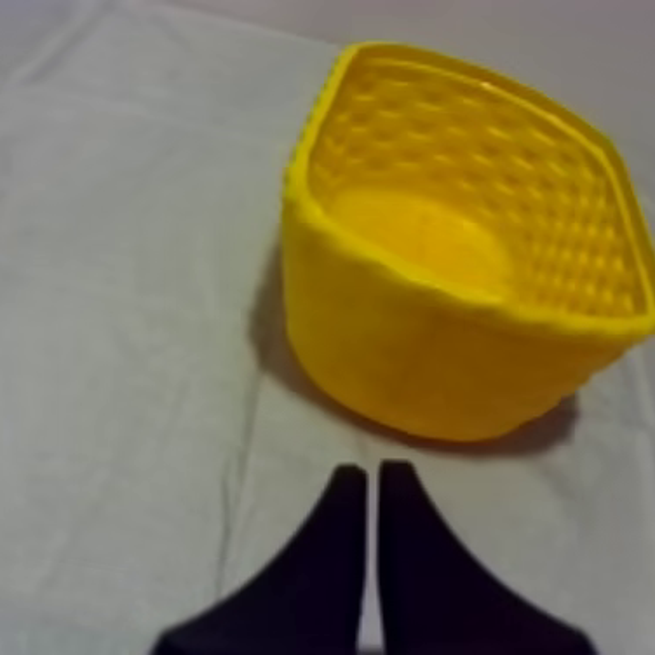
**Question:** Let's figure out how wide the basket is. Give it in centimetres.
**Answer:** That'd be about 16cm.

**Question:** At what distance from the camera does the basket appear, in centimetres?
**Answer:** Around 43cm.

